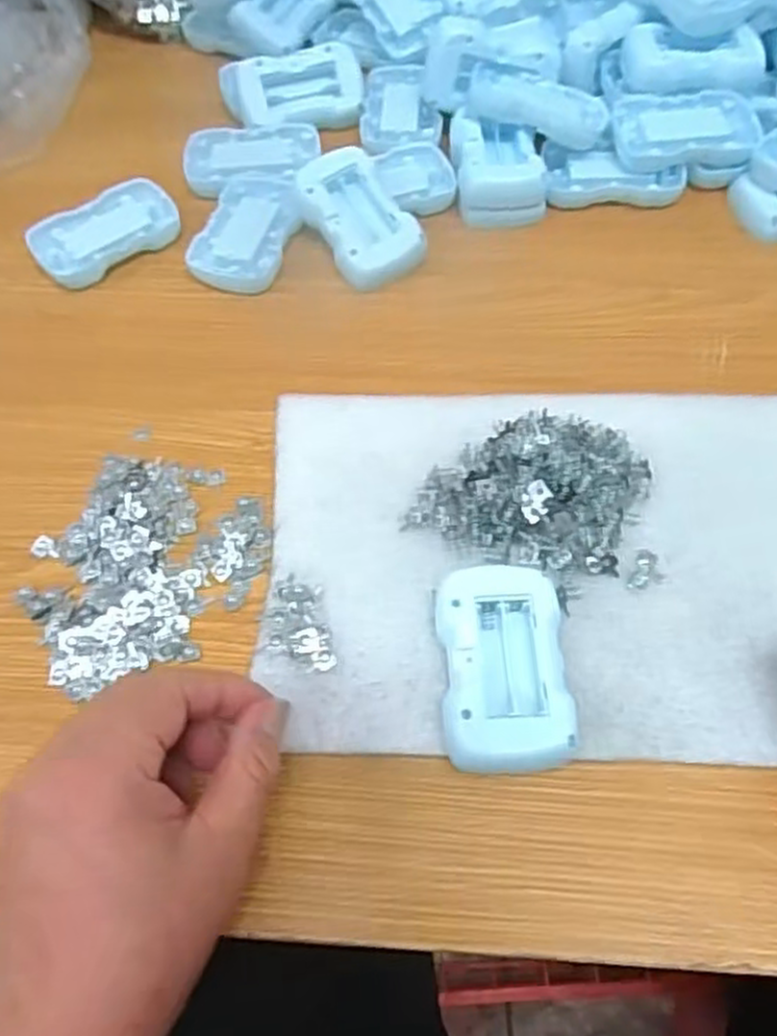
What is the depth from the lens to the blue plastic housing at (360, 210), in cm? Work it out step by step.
Opposite edges: (319, 157), (399, 278)
Real size across the line of sight ≈ 8.7 cm
Apparent size = √((399 − 319)² + (278 − 157)²) = 145 px
Focal length ≈ 760 px
Distance = focal length × real size / apparent size = 760 × 8.7 / 145 = 45.6 cm
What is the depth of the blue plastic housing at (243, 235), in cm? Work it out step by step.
Opposite edges: (273, 175), (219, 290)
Real size across the line of sight ≈ 7.9 cm
Apparent size = √((273 − 219)² + (290 − 175)²) = 127 px
Distance = focal length × real size / apparent size = 760 × 7.9 / 127 = 47.3 cm
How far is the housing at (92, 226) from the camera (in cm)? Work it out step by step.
Opposite edges: (38, 266), (172, 199)
Real size across the line of sight ≈ 9.4 cm
Apparent size = √((172 − 38)² + (266 − 199)²) = 150 px
Distance = focal length × real size / apparent size = 760 × 9.4 / 150 = 47.6 cm
